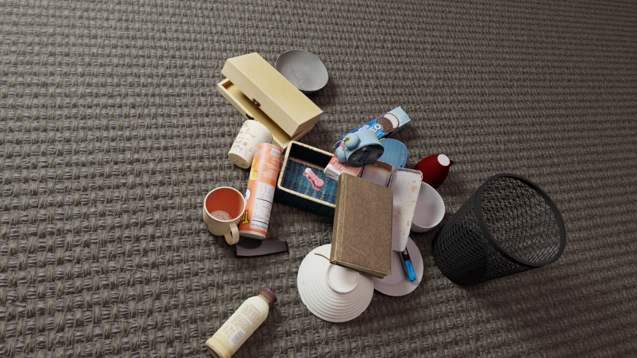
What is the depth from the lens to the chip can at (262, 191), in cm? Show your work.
Edges: (269, 143), (251, 237)
Real size parallel to the image plane: about 21.8 cm
Apparent size = sqrt((269 - 251)^2 + (237 - 143)^2) = 96 px
Focal length: about 460 px
Distance = focal length * real size / apparent size = 460 * 21.8 / 96 = 104.5 cm
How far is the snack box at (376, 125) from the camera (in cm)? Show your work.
Edges: (334, 149), (405, 112)
Real size parallel to the image plane: about 22.0 cm
Apparent size = sqrt((405 - 334)^2 + (149 - 112)^2) = 80 px
Distance = focal length * real size / apparent size = 460 * 22.0 / 80 = 126.5 cm
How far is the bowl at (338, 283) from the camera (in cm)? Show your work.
Edges: (301, 261), (364, 311)
Real size parallel to the image plane: about 17.5 cm
Apparent size = sqrt((364 - 301)^2 + (311 - 261)^2) = 80 px
Distance = focal length * real size / apparent size = 460 * 17.5 / 80 = 100.6 cm
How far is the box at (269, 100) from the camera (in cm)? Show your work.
Edges: (226, 60), (308, 132)
Real size parallel to the image plane: about 28.4 cm
Apparent size = sqrt((308 - 226)^2 + (132 - 60)^2) = 109 px
Distance = focal length * real size / apparent size = 460 * 28.4 / 109 = 119.9 cm
